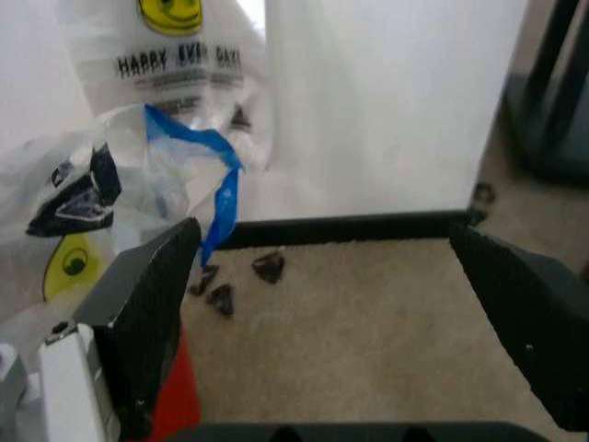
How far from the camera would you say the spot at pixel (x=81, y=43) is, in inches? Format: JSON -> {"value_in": 16.3}
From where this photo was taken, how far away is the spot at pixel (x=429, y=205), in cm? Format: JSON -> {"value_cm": 60.2}
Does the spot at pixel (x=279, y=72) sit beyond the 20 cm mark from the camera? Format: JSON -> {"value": true}
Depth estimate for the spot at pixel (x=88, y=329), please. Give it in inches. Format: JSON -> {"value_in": 2.6}
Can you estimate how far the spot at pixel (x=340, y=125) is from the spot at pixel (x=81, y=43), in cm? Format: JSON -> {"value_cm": 39.8}
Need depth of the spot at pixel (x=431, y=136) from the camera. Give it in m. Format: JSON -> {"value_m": 0.527}
